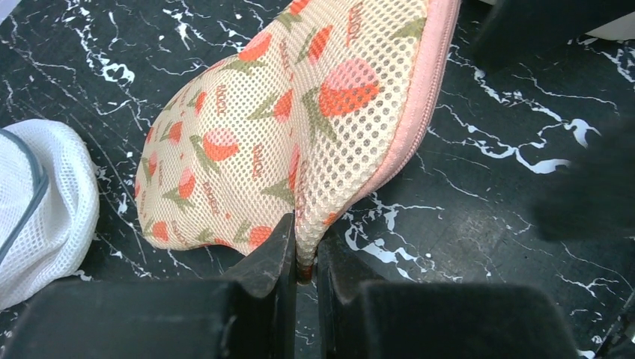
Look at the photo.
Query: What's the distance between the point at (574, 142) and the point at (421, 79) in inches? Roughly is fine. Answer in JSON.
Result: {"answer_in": 11}
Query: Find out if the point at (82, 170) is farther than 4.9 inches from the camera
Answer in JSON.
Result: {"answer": true}
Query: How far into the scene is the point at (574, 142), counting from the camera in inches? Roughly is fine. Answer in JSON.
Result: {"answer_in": 11}
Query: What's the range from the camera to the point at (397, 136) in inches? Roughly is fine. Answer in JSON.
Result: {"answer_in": 4}
